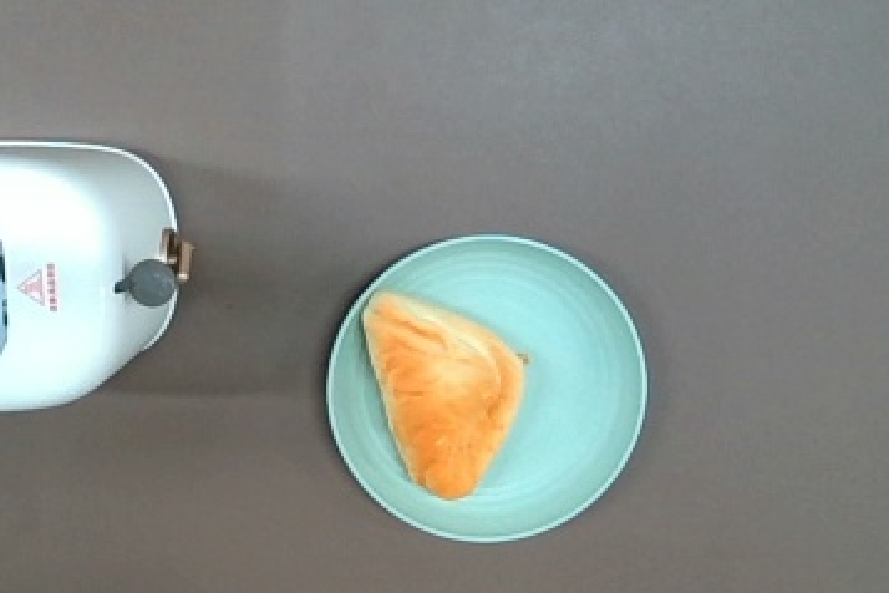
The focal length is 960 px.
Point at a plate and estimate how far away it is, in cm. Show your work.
Location: (583, 449)
Opposite edges: (327, 388), (648, 388)
Span in pixels = 648 − 327 = 321 px
Actual span ≈ 20.2 cm
Distance = focal length × actual span / span in pixels = 960 × 20.2 / 321 = 60.4 cm
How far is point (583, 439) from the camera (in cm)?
61.7
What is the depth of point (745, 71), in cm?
58.2
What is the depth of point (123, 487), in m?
0.652
